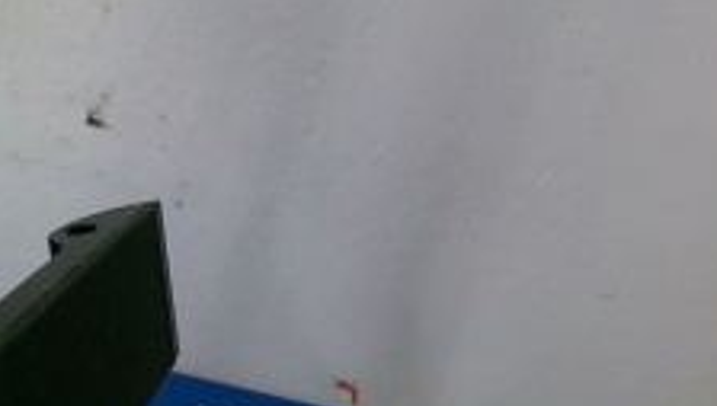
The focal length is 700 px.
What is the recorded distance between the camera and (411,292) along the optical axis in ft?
0.833

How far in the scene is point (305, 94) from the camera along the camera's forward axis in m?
0.252

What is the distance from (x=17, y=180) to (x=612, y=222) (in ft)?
0.716

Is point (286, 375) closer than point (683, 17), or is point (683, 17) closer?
point (683, 17)

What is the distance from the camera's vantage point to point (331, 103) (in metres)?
0.251

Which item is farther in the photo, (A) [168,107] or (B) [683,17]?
(A) [168,107]

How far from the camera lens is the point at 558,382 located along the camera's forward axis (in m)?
0.251

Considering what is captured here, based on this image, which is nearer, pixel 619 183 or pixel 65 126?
pixel 619 183

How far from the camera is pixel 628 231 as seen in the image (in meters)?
0.243

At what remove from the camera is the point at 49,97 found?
0.861 ft

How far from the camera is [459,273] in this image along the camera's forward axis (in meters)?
0.251

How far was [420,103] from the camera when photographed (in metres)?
0.247

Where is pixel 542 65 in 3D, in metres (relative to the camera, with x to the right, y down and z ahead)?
(0.065, -0.048, 0.241)

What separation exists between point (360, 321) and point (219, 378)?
0.058 meters

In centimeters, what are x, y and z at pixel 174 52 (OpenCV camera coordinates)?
(-6.5, -5.4, 25.6)

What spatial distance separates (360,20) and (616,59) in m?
0.091

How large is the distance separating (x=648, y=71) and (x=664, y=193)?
0.044 m
